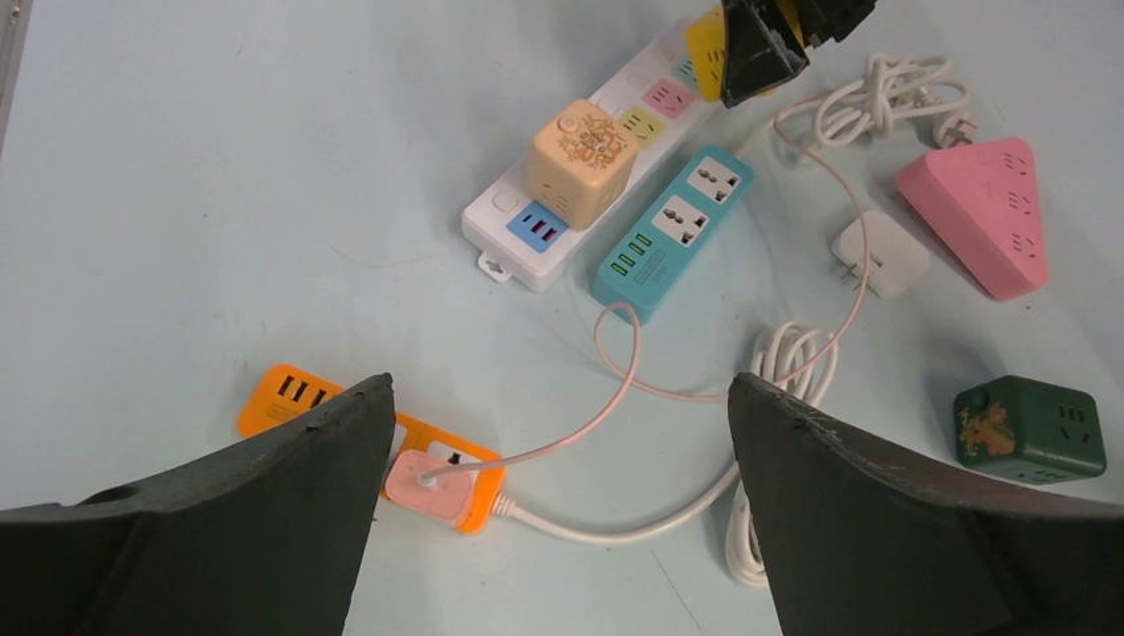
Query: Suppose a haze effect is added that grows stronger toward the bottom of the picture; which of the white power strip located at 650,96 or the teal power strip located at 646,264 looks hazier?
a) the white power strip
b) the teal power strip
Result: b)
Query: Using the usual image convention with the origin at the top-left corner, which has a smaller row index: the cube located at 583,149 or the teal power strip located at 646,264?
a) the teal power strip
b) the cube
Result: b)
